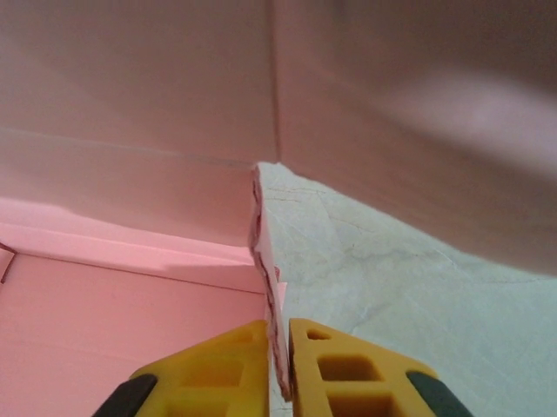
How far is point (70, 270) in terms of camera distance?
7.26 inches

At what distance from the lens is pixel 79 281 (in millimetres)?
182

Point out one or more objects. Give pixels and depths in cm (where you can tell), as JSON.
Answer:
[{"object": "upright pink wall", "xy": [265, 252]}, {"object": "box floor", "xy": [114, 322], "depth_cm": 17.4}]

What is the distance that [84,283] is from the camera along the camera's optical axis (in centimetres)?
18.2

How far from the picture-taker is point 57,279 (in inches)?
7.17

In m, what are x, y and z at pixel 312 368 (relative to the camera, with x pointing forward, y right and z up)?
(0.065, 0.007, -0.030)

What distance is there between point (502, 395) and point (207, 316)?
15.5 cm

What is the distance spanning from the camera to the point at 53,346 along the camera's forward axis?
0.170 meters

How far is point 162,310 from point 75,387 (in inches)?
2.06

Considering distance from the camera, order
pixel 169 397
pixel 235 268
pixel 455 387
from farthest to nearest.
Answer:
pixel 455 387 → pixel 235 268 → pixel 169 397

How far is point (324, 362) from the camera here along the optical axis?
0.070 metres

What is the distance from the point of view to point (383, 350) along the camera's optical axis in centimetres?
7.1

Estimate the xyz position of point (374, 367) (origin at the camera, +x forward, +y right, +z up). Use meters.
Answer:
(0.066, 0.020, -0.031)

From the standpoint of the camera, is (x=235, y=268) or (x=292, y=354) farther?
(x=235, y=268)

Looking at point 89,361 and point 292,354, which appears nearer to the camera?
point 292,354

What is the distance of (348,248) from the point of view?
196 mm

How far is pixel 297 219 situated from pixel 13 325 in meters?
0.159

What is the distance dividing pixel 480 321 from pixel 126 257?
18.8 cm
